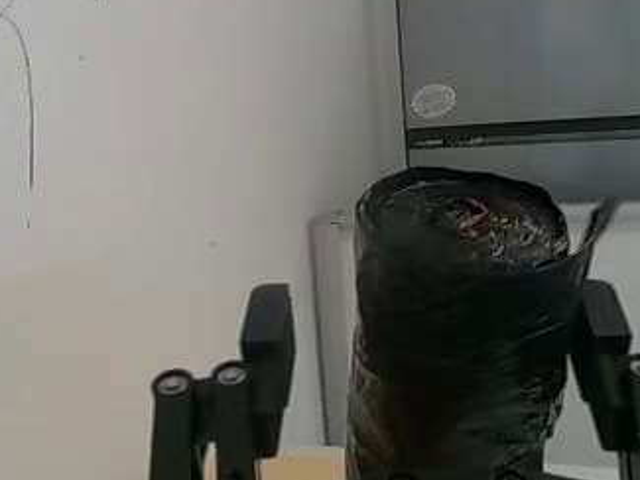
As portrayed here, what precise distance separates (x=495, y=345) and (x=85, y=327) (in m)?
0.47

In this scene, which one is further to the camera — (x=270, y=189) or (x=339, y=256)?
(x=339, y=256)

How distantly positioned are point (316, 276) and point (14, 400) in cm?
46.1

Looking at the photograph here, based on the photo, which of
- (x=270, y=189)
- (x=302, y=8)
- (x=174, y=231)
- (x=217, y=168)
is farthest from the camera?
(x=302, y=8)

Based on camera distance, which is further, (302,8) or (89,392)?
(302,8)

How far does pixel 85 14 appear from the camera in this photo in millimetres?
578

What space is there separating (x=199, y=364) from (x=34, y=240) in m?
0.22

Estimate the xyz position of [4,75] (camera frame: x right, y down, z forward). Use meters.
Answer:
(-0.194, -0.102, 0.511)

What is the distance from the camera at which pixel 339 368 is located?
0.95 meters

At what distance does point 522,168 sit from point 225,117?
0.53 metres

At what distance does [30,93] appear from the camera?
1.739 ft

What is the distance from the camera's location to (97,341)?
587mm

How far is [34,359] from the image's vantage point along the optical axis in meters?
0.53

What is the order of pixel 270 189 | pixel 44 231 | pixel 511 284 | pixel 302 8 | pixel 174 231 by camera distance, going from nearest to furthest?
pixel 511 284 → pixel 44 231 → pixel 174 231 → pixel 270 189 → pixel 302 8

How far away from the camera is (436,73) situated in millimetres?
1131

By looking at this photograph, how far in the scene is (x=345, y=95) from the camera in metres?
1.03

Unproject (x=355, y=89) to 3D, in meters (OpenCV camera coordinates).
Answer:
(0.050, -0.204, 1.059)

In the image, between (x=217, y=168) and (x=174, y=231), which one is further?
(x=217, y=168)

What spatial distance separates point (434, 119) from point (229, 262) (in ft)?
1.65

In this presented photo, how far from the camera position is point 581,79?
1.06 metres

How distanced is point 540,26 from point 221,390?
40.43 inches

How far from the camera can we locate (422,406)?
0.15 meters

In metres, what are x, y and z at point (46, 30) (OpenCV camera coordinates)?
(-0.180, -0.139, 0.543)
